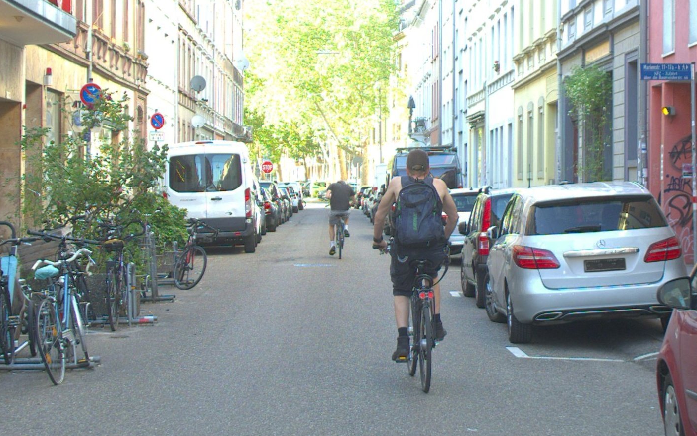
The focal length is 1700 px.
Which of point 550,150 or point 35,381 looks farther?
point 550,150

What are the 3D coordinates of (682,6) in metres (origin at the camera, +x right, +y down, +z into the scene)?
(5.72, -3.59, 29.05)

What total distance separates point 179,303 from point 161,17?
35.3m

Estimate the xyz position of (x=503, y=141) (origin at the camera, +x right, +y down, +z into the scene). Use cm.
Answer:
(564, -275, 6172)

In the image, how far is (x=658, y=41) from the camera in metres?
30.3

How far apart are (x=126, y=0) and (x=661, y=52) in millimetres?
21891

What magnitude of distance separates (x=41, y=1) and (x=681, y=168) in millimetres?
11071

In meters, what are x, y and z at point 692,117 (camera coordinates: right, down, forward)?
(5.88, -1.70, 29.03)

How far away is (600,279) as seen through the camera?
16255 mm

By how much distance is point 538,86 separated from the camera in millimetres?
50934

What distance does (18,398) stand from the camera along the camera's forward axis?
12.4 meters

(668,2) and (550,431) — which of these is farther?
(668,2)

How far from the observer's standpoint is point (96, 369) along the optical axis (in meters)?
13.8

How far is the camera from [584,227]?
16323 millimetres

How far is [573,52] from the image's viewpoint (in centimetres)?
4148

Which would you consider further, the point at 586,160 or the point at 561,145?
the point at 561,145

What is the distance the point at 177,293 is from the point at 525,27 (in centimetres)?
3254

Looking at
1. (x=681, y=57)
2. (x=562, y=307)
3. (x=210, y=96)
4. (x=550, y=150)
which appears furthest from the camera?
(x=210, y=96)

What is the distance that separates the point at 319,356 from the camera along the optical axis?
1490 centimetres

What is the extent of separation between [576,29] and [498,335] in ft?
81.5

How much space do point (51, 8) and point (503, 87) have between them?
116 feet

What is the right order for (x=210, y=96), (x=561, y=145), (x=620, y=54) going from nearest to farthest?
(x=620, y=54)
(x=561, y=145)
(x=210, y=96)

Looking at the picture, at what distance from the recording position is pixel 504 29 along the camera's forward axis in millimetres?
61603
